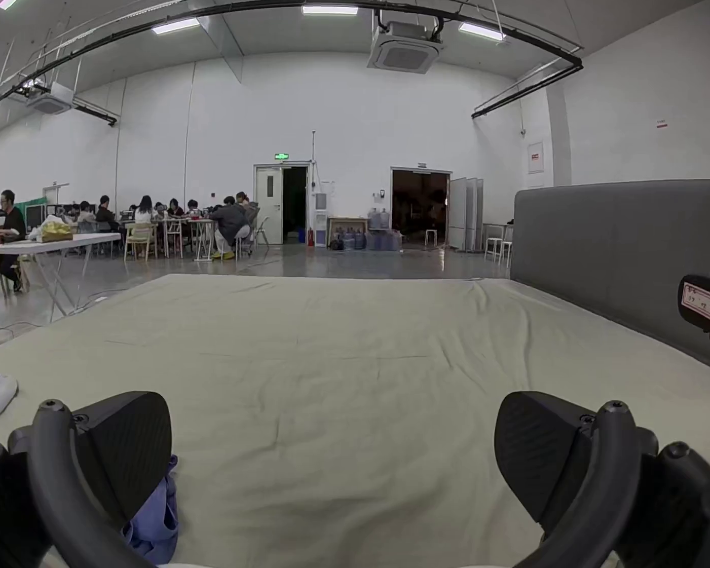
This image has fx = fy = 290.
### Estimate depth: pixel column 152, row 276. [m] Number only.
3.259

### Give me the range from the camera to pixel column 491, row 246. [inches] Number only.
260.0

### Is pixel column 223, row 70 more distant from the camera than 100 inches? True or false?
true

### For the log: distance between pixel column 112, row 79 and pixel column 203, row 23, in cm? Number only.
489.3

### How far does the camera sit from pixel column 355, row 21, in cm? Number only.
459.0

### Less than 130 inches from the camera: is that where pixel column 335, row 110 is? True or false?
false

